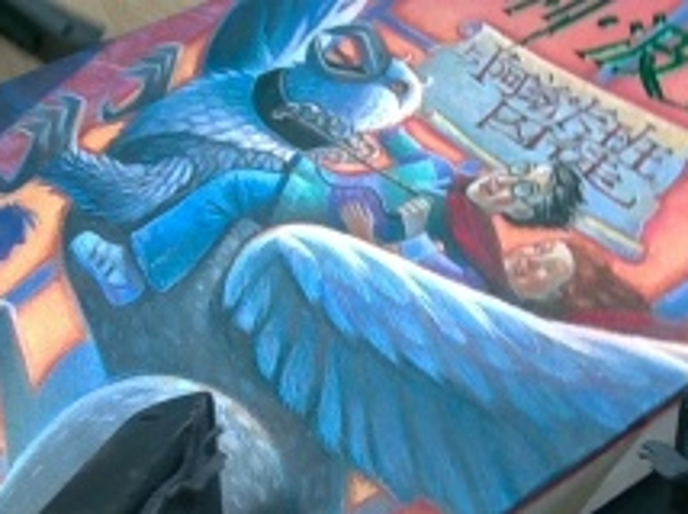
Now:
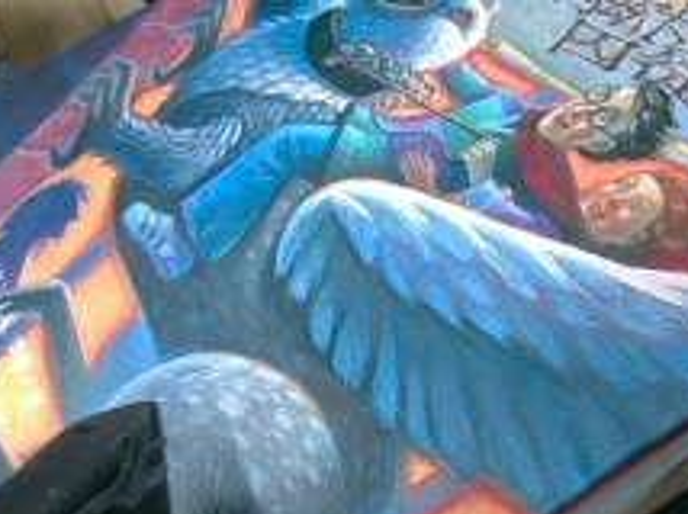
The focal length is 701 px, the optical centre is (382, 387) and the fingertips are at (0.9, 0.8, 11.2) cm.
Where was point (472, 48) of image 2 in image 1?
[408, 116]
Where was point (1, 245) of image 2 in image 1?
out of view
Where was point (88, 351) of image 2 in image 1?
[34, 370]
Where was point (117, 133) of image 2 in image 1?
[65, 164]
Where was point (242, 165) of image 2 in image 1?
[192, 203]
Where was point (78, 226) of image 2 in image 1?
[25, 250]
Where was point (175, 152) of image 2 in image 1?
[125, 187]
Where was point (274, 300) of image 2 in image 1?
[222, 330]
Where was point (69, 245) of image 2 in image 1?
[14, 268]
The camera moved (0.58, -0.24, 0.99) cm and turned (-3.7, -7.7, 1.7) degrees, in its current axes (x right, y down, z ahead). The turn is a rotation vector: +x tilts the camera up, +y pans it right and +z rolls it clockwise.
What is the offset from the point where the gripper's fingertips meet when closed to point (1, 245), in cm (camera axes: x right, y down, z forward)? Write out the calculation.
Match in image 1: out of view, so can't triangulate
Estimated depth ≈ 14.7 cm
Right of the camera = (x − centre x) × depth ÷ focal length = (1 − 382) × 14.7 ÷ 701 = -8.0 cm
Down from the camera = (y − centre y) × depth ÷ focal length = (245 − 387) × 14.7 ÷ 701 = -3.0 cm
Offset = (right, down, depth) − fingertips = (-8.0, -3.0, 14.7) − (0.9, 0.8, 11.2) = (-8.9, -3.8, 3.5) cm
Would closing now pinch that exact spot? no
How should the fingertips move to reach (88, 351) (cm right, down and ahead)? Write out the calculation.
Match in image 1: (34, 370)
Lens distortion: small
Without the rotation = (34, 370) rotated by (3.7, 7.7, -1.7) degrees = (143, 335)
Shift in x = 143 − 88 = 55 px
Pixels from centre = 143 − 382 = -239 px
Depth = (focal length × move right − pixels from centre × move ahead) ÷ shift = (701 × 0.58 − (-239) × 0.99) ÷ 55 = (406.58 − (-236.61)) ÷ 55 = 643.19 ÷ 55 = 11.7 cm
Right of the camera = (x − centre x) × depth ÷ focal length = (88 − 382) × 11.7 ÷ 701 = -4.9 cm
Down from the camera = (y − centre y) × depth ÷ focal length = (351 − 387) × 11.7 ÷ 701 = -0.6 cm
Offset = (right, down, depth) − fingertips = (-4.9, -0.6, 11.7) − (0.9, 0.8, 11.2) = (-5.8, -1.4, 0.5) cm
Would closing now pinch that exact spot? no
